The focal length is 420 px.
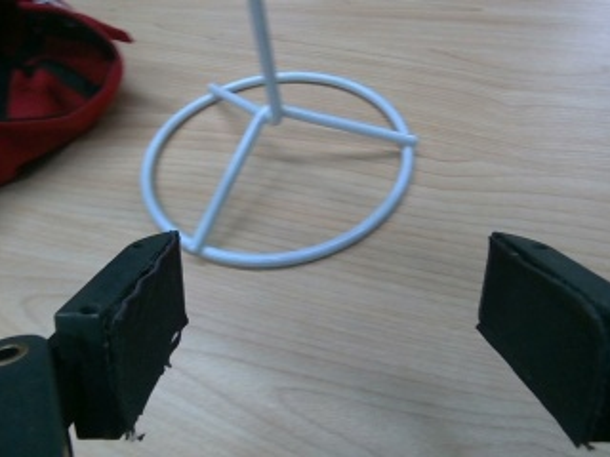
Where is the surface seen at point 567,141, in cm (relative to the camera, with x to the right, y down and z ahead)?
(12.5, -4.1, 19.9)

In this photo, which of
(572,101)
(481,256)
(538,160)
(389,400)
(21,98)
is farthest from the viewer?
(21,98)

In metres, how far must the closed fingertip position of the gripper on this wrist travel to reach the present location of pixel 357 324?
0.049

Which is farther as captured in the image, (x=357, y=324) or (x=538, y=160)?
(x=538, y=160)

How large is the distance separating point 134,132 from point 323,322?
0.523ft

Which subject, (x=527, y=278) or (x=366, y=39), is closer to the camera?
(x=527, y=278)

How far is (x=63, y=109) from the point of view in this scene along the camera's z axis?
0.242 m

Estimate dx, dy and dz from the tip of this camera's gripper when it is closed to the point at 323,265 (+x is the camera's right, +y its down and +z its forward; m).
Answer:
(0.001, 0.007, 0.056)

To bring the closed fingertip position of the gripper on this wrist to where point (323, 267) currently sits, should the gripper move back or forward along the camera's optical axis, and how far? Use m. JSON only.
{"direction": "forward", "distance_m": 0.055}

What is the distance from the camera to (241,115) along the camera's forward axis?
233 mm

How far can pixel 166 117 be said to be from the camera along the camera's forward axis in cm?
23.9

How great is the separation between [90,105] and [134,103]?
0.031m

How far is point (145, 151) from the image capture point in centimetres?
22.3

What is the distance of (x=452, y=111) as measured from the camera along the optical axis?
219 mm

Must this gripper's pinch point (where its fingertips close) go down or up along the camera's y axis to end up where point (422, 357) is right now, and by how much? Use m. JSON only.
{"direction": "down", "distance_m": 0.036}

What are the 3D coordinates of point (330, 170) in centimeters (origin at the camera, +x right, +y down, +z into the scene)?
(1.2, -2.8, 20.1)

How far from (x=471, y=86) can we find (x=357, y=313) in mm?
152

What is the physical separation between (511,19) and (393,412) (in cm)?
26.0

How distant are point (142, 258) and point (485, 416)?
114mm

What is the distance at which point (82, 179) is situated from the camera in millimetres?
213

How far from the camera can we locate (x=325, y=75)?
0.243 metres

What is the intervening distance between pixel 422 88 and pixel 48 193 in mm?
209

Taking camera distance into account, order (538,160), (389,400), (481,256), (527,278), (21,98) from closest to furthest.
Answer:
(527,278), (389,400), (481,256), (538,160), (21,98)

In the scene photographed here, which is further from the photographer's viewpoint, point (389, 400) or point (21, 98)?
point (21, 98)

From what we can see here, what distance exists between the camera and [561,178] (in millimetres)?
186

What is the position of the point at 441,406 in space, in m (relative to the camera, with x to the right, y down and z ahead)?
(0.044, 0.057, 0.133)

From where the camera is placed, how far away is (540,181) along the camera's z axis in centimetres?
18.6
